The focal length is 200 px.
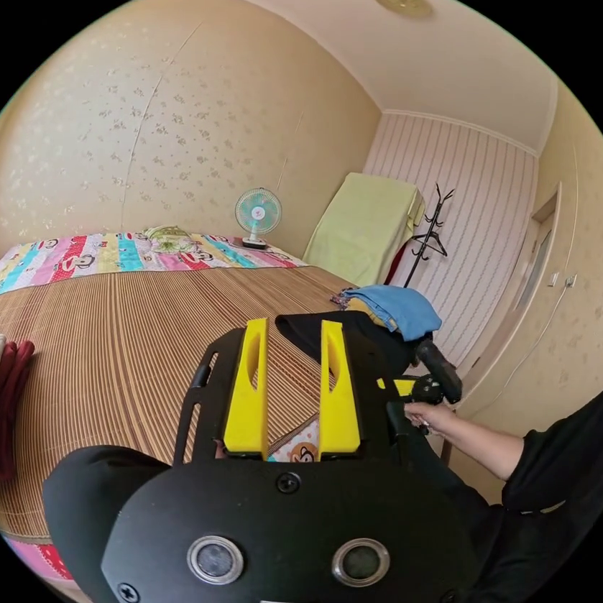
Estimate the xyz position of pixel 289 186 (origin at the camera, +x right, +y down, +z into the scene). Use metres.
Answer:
(-0.109, -1.073, 1.740)

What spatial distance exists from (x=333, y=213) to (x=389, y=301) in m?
1.851

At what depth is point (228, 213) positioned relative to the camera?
57.13 inches

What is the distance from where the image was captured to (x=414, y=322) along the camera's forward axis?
59.3cm

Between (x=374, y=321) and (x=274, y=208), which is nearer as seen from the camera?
(x=374, y=321)

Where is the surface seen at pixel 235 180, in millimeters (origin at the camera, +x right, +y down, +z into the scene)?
(-488, -922, 1353)

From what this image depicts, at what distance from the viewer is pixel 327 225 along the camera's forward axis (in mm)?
2226

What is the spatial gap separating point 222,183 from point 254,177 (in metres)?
0.287

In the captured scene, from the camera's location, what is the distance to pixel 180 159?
989 mm

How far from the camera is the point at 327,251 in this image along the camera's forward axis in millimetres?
2219

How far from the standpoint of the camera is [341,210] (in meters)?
2.150

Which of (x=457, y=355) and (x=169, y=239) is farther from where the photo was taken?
(x=457, y=355)

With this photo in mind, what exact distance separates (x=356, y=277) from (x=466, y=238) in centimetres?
139.4

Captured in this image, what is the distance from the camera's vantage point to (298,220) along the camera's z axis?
2039mm

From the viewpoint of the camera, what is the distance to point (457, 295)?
195.0 centimetres

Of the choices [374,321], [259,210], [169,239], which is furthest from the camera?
[259,210]

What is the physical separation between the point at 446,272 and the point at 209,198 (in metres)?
2.445

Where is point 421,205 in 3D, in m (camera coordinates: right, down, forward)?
(1.306, -1.089, 1.891)

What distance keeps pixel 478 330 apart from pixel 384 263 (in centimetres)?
145.7

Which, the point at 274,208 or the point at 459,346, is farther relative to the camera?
the point at 459,346

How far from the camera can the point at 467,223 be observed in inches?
68.70

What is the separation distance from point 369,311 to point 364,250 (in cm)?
147.8

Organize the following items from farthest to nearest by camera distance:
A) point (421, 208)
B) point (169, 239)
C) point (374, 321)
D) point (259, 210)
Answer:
point (421, 208) → point (259, 210) → point (169, 239) → point (374, 321)
